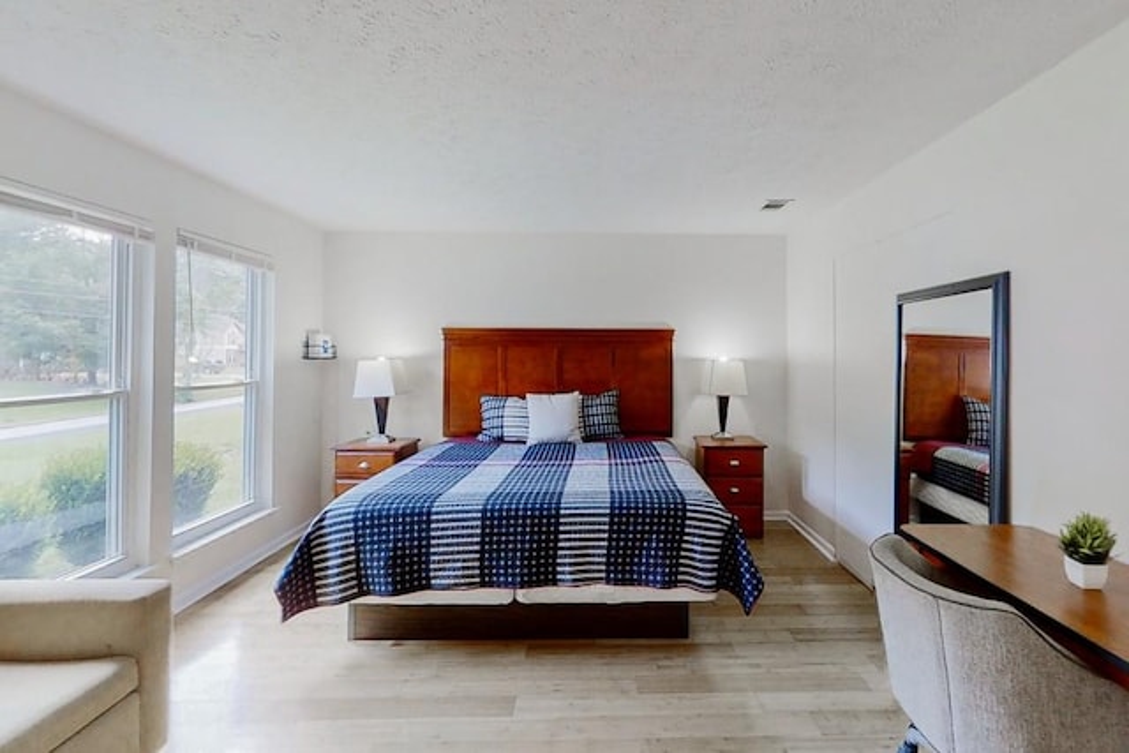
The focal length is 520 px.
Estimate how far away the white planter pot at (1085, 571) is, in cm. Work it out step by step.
Endpoints: (1063, 568), (1108, 579)
Real size ≈ 11.8 cm
Size in the image = √((1108 − 1063)² + (579 − 568)²) = 46 px
Depth = focal length × real size / size in the image = 520 × 11.8 / 46 = 133.4 cm
